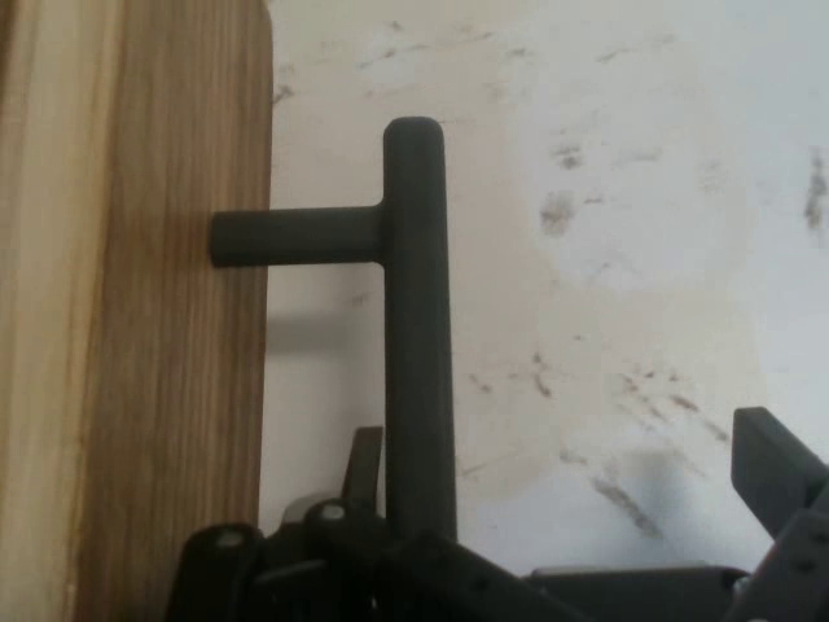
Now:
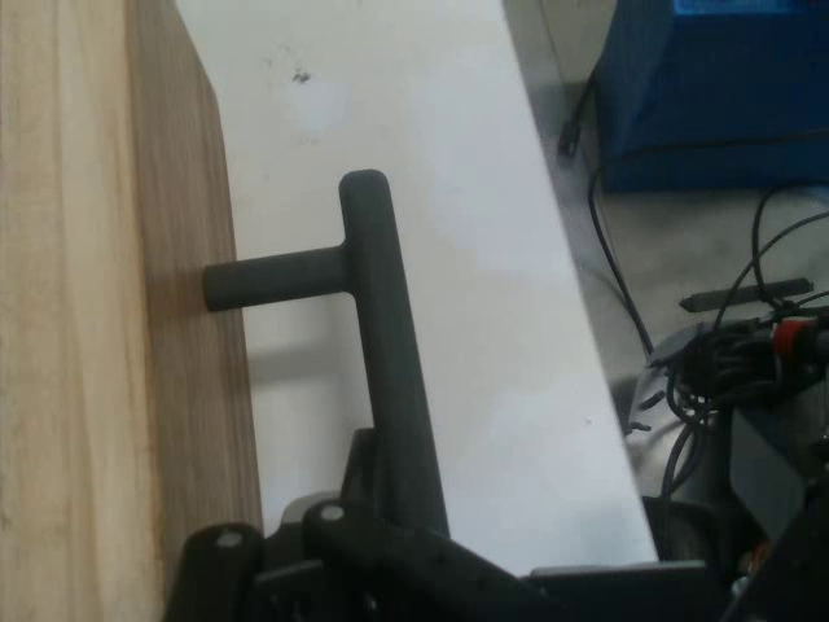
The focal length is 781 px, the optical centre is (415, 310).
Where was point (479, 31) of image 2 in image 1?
out of view
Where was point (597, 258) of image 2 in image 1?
out of view
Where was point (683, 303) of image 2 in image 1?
out of view
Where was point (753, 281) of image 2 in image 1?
out of view
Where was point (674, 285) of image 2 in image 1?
out of view
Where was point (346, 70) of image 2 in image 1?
out of view
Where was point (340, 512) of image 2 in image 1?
on the gripper
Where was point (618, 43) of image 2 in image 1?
out of view
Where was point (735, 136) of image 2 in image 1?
out of view
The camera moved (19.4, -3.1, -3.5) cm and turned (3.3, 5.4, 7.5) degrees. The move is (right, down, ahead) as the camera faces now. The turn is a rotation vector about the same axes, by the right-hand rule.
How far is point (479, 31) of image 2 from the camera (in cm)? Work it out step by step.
Match in image 1: out of view, so can't triangulate
Depth by eye: about 32.7 cm
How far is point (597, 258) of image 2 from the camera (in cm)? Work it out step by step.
Match in image 1: out of view, so can't triangulate
Depth by eye: about 90.4 cm
